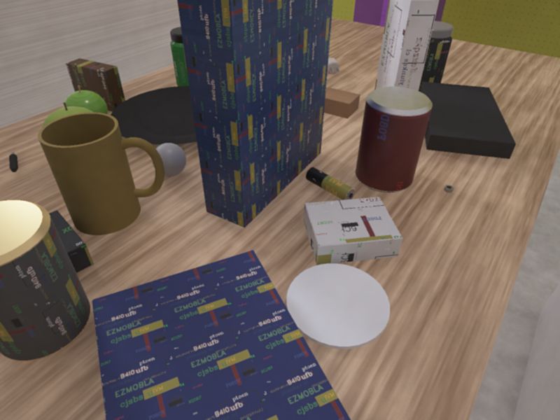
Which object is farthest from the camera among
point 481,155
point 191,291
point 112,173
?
point 481,155

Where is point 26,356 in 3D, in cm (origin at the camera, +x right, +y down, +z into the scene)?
(-19.7, 11.4, 31.4)

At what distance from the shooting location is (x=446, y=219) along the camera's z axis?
0.46 m

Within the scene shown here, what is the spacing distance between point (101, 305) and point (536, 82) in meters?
0.86

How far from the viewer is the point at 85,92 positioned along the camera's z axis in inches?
23.54

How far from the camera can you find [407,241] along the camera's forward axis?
43.4cm

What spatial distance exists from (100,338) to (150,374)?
54 millimetres

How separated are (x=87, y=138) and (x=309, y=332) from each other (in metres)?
0.31

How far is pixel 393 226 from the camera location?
411 mm

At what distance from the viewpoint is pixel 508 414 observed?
40.26 inches

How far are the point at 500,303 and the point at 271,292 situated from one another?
212 millimetres

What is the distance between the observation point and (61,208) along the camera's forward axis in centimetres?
47.4

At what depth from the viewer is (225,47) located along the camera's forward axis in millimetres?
329

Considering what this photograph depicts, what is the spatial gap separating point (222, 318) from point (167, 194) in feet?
0.73

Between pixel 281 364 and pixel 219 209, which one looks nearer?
pixel 281 364

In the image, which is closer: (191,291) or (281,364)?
(281,364)

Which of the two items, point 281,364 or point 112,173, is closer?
point 281,364

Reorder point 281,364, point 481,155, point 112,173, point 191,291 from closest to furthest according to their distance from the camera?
point 281,364
point 191,291
point 112,173
point 481,155

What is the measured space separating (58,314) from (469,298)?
1.154ft

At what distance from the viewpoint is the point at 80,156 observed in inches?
14.86

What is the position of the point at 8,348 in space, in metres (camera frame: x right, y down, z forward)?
(-0.207, 0.105, 0.307)

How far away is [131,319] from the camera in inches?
12.66

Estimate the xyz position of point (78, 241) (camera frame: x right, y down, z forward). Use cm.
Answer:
(-19.4, 3.1, 38.8)
